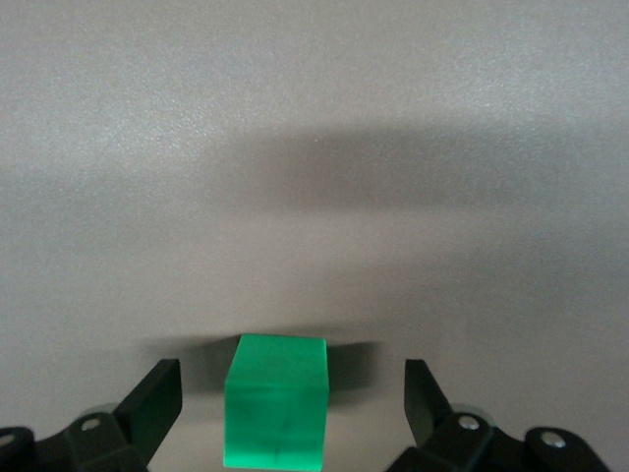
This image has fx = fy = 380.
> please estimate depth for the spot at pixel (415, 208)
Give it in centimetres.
14.5 cm.
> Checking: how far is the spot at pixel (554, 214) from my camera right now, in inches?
5.8 in.
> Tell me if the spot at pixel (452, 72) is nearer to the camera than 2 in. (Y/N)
N.
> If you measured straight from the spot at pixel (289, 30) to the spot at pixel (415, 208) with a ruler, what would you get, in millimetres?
78 mm.
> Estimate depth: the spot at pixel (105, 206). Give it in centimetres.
14.3 cm.
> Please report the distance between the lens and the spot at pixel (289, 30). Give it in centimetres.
13.0 cm.
